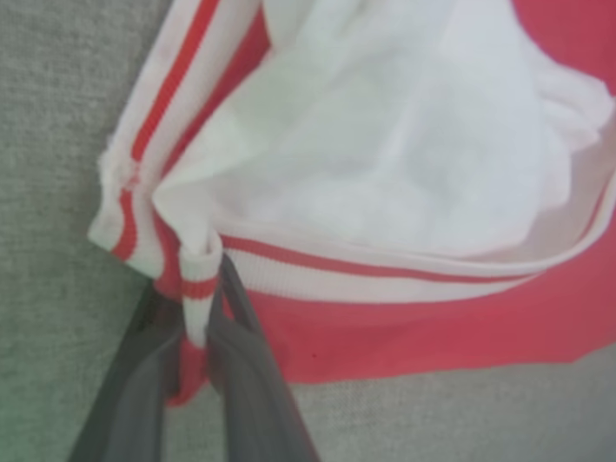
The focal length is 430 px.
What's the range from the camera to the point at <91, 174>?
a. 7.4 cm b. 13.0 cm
a
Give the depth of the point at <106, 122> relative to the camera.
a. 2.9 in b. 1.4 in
a
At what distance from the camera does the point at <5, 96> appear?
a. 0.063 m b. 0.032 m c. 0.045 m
a
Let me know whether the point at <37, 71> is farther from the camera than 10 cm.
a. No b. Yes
a
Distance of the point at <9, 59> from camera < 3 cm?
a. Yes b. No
b
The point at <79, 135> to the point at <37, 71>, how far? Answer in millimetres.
12 mm
